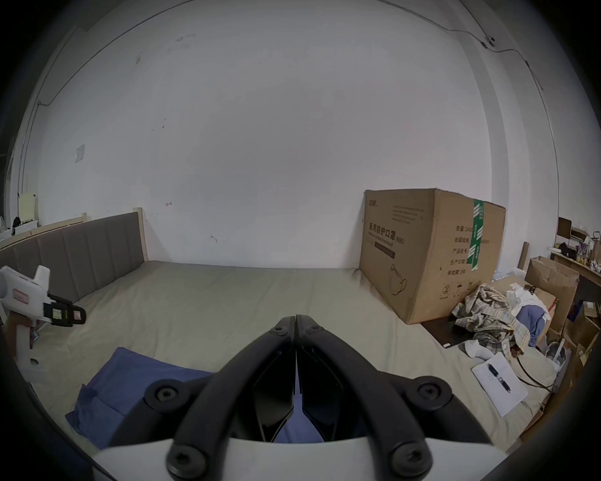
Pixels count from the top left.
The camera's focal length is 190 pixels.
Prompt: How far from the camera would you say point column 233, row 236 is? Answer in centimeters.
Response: The camera is 108.1 cm from point column 233, row 236.

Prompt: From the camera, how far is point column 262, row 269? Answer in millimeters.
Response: The camera is 1059 mm from point column 262, row 269.

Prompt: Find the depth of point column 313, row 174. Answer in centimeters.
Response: It's 102.8 cm away.

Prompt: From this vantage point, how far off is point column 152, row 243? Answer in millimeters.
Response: The depth is 1050 mm.

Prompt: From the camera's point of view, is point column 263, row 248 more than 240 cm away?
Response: no

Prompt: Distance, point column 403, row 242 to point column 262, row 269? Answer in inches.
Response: approx 29.9 in

